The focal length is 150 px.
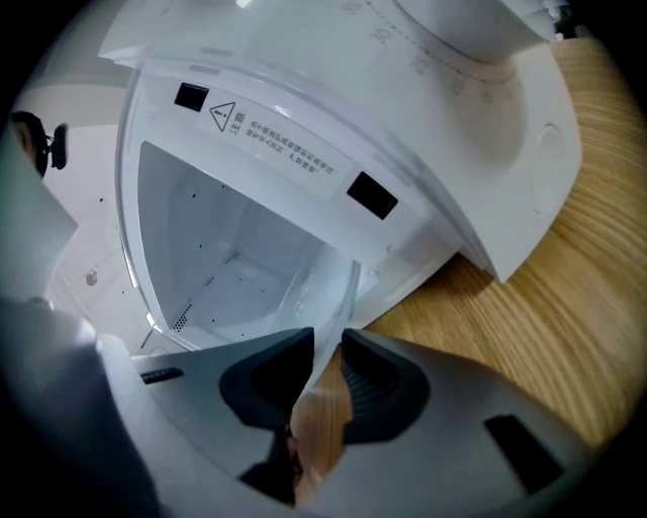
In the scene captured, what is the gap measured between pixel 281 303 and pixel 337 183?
32.5 centimetres

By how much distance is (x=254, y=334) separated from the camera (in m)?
0.26

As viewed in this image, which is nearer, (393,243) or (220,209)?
(393,243)

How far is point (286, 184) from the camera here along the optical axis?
0.204 feet

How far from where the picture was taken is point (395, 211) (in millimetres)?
67

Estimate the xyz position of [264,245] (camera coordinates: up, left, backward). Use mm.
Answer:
(25, 157, -366)

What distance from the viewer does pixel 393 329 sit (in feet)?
0.38

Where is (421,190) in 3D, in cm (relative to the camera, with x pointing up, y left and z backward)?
(2.9, -4.2, -6.0)

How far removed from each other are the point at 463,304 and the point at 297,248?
1.116 ft

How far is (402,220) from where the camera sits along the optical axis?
0.07 meters

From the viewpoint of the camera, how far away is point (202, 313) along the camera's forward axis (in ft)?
0.74

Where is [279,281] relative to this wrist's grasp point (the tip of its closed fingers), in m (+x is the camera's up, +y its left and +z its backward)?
(-0.017, 0.120, -0.287)

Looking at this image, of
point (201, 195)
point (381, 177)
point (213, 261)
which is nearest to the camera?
point (381, 177)

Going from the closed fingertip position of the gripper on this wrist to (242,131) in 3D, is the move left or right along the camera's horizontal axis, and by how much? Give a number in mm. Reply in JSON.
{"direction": "left", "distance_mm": 29}

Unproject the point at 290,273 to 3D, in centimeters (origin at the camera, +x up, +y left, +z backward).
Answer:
(-5.0, 10.1, -41.2)

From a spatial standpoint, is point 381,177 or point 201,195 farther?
point 201,195

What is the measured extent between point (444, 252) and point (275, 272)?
38.9 centimetres

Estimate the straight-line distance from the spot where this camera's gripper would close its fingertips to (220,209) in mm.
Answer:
257

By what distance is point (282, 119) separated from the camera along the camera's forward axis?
47 mm

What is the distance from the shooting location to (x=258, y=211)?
316mm

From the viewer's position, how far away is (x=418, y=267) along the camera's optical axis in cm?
8.4

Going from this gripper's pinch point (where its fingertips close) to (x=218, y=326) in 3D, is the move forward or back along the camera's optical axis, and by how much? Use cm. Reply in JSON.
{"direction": "forward", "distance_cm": 12.6}

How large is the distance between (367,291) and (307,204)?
0.07m

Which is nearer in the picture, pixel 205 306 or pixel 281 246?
pixel 205 306

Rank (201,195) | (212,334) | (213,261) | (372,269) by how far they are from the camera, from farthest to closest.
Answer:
(213,261), (212,334), (201,195), (372,269)

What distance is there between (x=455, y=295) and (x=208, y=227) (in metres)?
0.33

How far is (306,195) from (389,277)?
0.217ft
